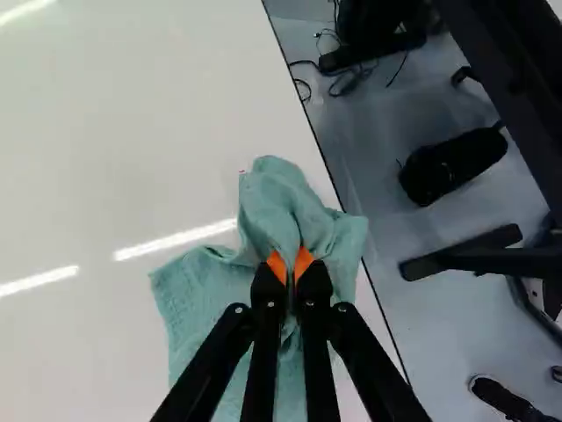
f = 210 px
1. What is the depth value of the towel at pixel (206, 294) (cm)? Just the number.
19.7
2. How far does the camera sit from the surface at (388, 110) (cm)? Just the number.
108.2
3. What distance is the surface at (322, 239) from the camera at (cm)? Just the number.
18.3
